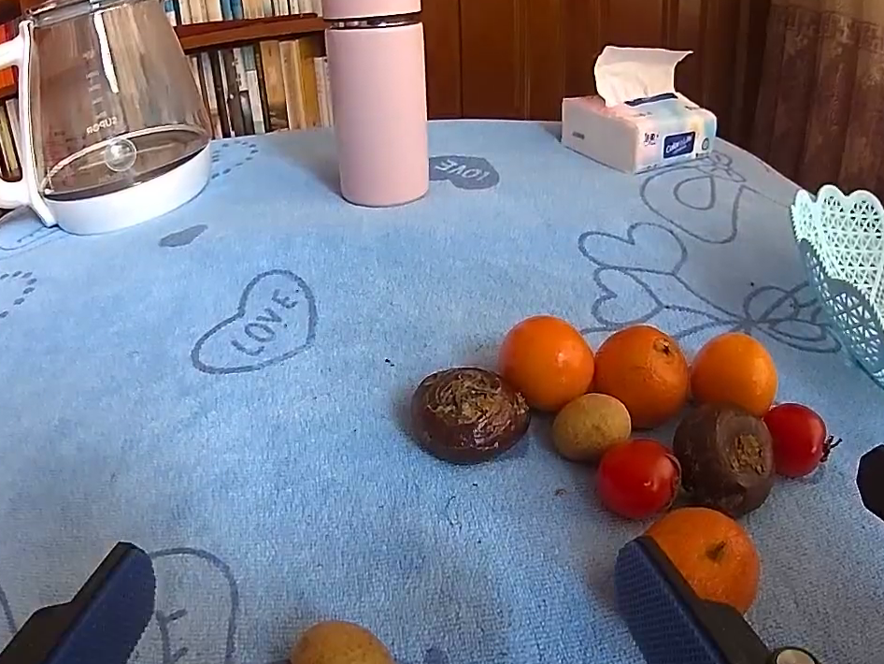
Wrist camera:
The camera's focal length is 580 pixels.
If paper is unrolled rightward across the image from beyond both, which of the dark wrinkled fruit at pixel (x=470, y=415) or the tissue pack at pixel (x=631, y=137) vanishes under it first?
the dark wrinkled fruit
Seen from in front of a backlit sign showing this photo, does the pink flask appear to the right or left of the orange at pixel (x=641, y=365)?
left
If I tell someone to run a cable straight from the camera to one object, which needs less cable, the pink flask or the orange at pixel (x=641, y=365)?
the orange
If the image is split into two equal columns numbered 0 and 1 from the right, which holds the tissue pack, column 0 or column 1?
column 0
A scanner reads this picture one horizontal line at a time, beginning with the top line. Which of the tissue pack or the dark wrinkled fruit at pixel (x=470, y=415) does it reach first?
the tissue pack
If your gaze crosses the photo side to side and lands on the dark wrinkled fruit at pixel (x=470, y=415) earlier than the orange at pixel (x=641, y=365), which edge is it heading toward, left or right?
right
